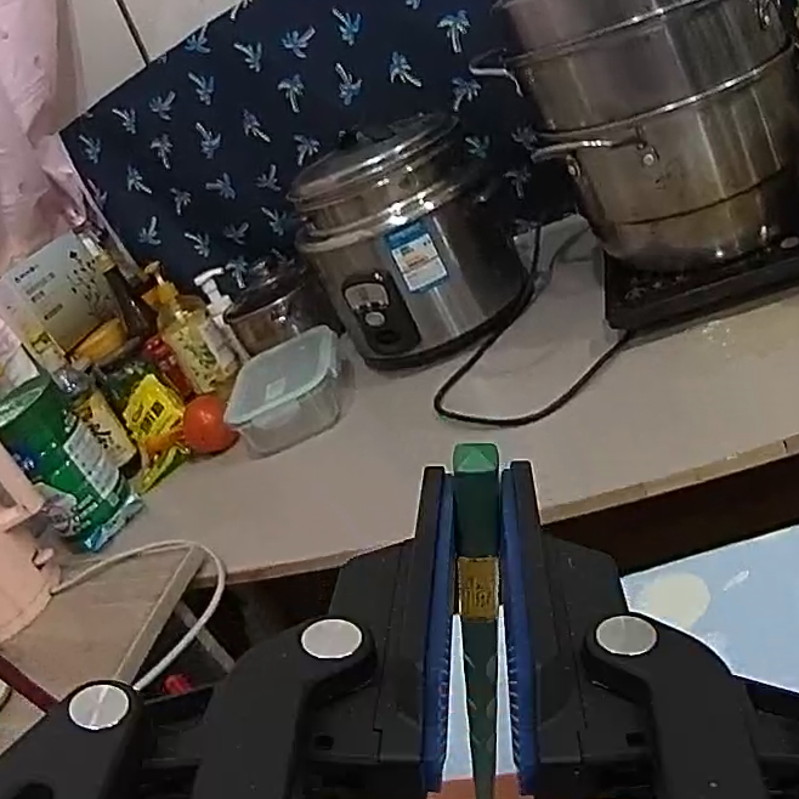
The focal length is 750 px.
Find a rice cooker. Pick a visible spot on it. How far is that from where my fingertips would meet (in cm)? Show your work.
Where the fingertips would meet: pixel (486, 513), depth ≈ 12.9 cm
Rice cooker: pixel (403, 238), depth ≈ 84.3 cm
Forward = object depth - fingertip depth = 84.3 - 12.9 = 71.4 cm
Right of the fingertips ≈ -8.7 cm
Down from the fingertips ≈ -11.2 cm
Total distance = √(forward² + right² + down²) = √(71.4² + (-8.7)² + (-11.2)²) = 72.8 cm
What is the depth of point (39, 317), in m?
1.042
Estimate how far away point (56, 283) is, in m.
1.106
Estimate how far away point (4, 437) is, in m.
0.755
